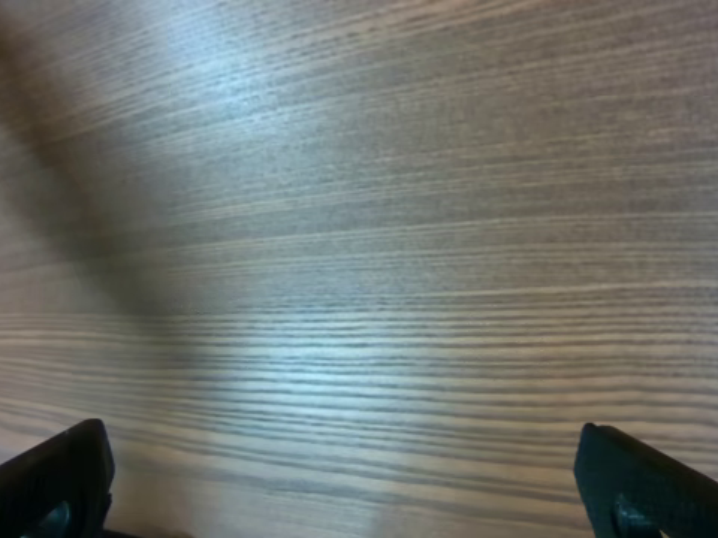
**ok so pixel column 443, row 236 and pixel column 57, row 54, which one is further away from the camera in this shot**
pixel column 57, row 54

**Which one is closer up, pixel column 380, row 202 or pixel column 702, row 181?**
pixel column 702, row 181

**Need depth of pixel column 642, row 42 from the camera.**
approx. 17.8 cm

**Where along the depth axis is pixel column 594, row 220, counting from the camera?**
approx. 20.6 cm

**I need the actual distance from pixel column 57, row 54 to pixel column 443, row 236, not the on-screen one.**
approx. 24.3 cm

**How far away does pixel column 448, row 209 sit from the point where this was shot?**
approx. 22.8 cm

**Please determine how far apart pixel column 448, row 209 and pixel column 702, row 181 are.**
approx. 10.0 cm

